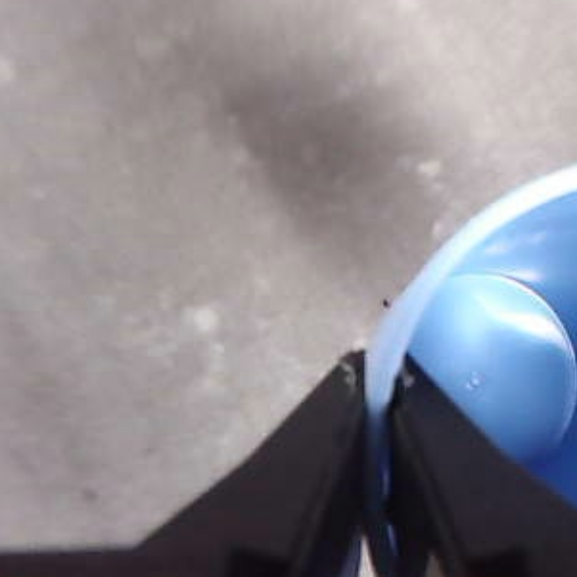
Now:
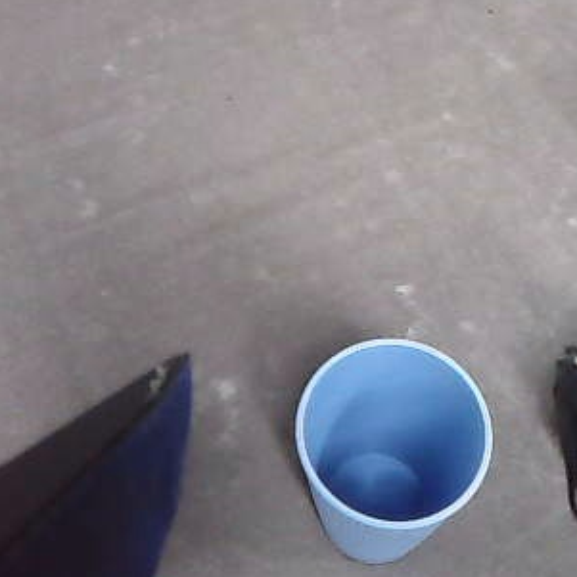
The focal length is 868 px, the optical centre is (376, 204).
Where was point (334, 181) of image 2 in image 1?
[330, 13]
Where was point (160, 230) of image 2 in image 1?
[102, 99]
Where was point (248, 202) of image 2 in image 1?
[216, 51]
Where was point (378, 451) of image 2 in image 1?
hidden
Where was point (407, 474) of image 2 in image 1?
hidden
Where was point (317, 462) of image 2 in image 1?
hidden
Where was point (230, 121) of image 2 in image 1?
out of view
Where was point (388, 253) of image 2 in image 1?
[405, 118]
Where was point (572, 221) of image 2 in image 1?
out of view
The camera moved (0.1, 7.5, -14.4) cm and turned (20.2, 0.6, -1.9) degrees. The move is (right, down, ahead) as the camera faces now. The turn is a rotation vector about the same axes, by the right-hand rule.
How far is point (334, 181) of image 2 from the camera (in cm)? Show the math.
Same point in image 1: (330, 13)
Lens distortion: small
Corrected for the turn = (330, 13) rotated by (-20.2, -0.6, 1.9) degrees = (323, 321)
Shift in y = 321 - 181 = 140 px
Pixels from centre = 321 - 204 = 117 px
Depth = (focal length * move down - pixels from centre * move ahead) / shift = (868 * 7.5 - 117 * (-14.4)) / 140 = (6510 - (-1684.8)) / 140 = 8194.8 / 140 = 58.5 cm
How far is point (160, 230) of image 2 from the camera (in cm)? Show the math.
Same point in image 1: (102, 99)
Lens distortion: small
Corrected for the turn = (102, 99) rotated by (-20.2, -0.6, 1.9) degrees = (85, 400)
Shift in y = 400 - 230 = 170 px
Pixels from centre = 400 - 204 = 196 px
Depth = (focal length * move down - pixels from centre * move ahead) / shift = (868 * 7.5 - 196 * (-14.4)) / 170 = (6510 - (-2822.4)) / 170 = 9332.4 / 170 = 54.9 cm
